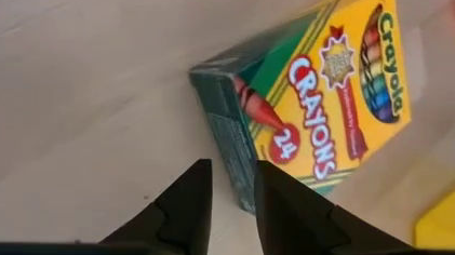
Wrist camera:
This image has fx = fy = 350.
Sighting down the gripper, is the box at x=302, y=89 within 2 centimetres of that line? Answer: no
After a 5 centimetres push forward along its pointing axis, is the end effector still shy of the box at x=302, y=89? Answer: no
